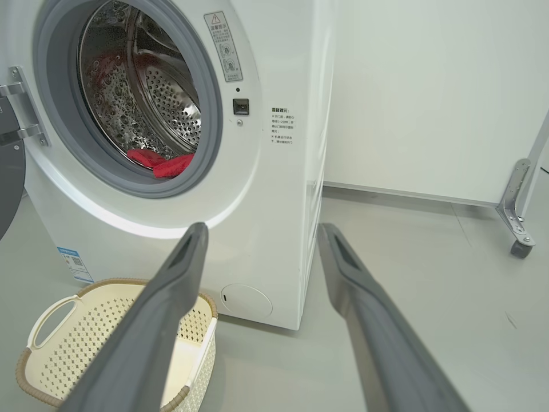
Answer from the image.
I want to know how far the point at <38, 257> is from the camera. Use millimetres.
751mm

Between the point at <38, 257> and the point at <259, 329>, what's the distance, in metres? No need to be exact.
0.68m

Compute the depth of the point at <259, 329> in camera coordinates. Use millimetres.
583mm

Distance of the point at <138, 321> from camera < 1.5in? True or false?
false

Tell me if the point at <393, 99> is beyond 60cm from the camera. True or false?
true

